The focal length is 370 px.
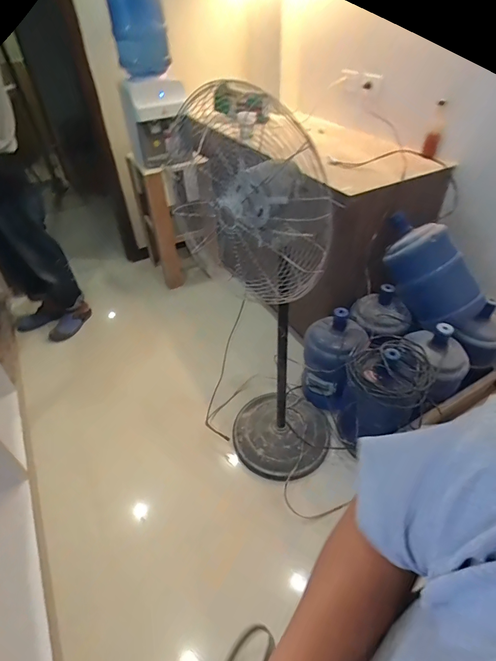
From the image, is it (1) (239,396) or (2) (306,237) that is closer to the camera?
(2) (306,237)

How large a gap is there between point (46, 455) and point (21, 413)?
0.300 meters

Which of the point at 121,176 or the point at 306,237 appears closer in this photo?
the point at 306,237

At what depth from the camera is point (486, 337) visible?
4.871ft

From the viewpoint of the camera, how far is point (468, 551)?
203 millimetres

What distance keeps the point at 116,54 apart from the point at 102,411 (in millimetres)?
1763

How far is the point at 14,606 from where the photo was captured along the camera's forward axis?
3.562 feet

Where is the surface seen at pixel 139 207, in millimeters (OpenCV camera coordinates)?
(-698, -789, 2384)

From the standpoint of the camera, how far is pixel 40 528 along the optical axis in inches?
48.02

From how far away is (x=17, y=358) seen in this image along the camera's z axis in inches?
73.63

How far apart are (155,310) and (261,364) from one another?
38.32 inches

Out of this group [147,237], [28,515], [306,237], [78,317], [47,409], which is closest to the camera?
[306,237]

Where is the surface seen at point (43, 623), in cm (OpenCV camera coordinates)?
(-59.6, 85.1, 108.2)

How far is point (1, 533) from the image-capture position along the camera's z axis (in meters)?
1.194

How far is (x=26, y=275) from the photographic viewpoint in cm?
197.6

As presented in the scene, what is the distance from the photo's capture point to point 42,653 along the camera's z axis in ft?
3.402

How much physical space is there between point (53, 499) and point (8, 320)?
1.249 meters

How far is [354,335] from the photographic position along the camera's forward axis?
1.424 m

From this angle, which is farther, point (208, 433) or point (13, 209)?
point (13, 209)

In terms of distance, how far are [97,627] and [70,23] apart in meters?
2.702

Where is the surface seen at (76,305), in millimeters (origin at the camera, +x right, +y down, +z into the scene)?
(-978, -144, 2127)

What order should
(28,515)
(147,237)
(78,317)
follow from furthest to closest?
(147,237), (78,317), (28,515)

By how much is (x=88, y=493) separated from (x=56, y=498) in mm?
109
